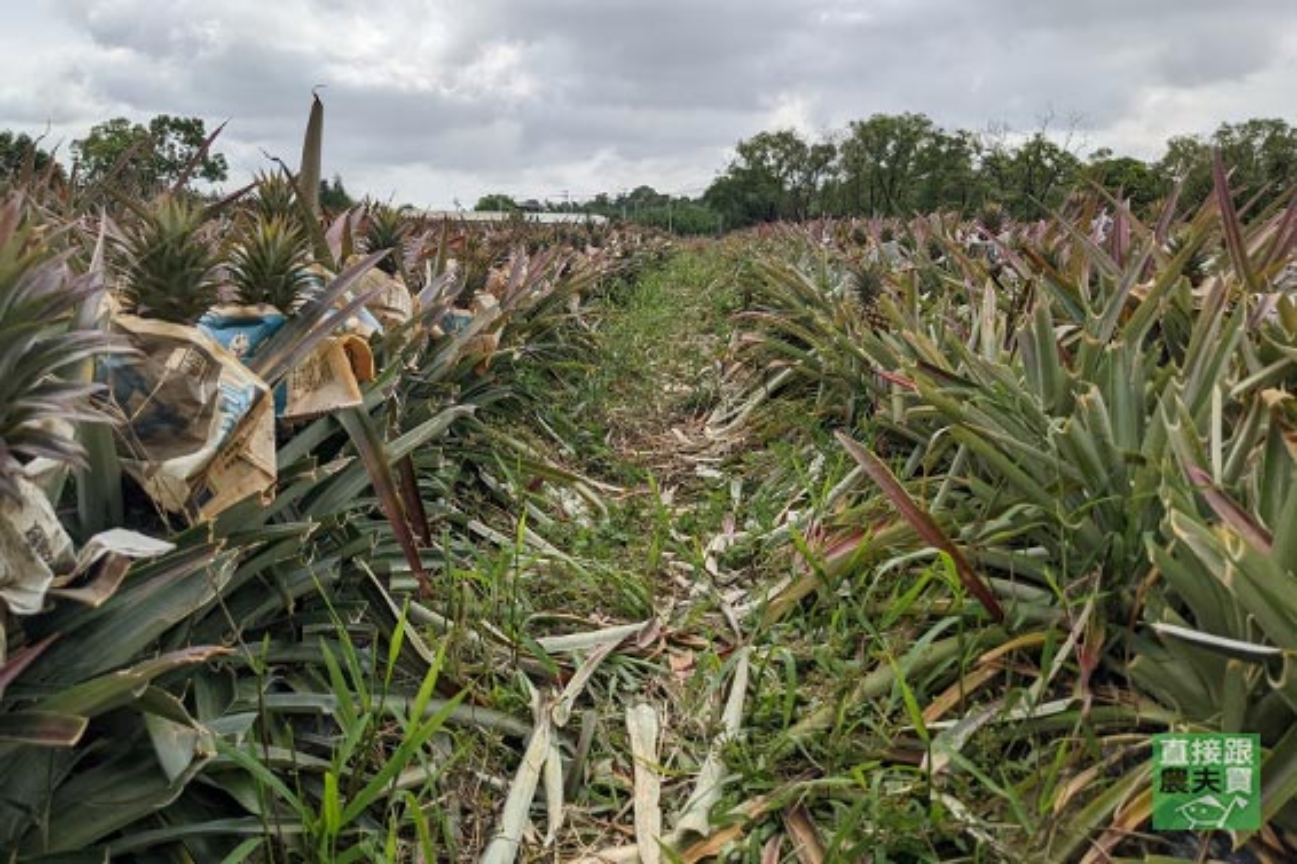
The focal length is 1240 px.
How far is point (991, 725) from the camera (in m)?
1.662
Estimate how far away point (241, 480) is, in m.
1.585
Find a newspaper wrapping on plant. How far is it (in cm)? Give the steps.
Location: (191, 418)
Edge pixels: (124, 315), (237, 500)
Size in pixels = √((237 − 124)² + (500 − 315)²) = 217 px
Actual size ≈ 27.0 cm
Distance from the camera = focal length × actual size ÷ size in pixels = 1240 × 27.0 ÷ 217 = 154.3 cm
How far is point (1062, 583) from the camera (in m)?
1.835
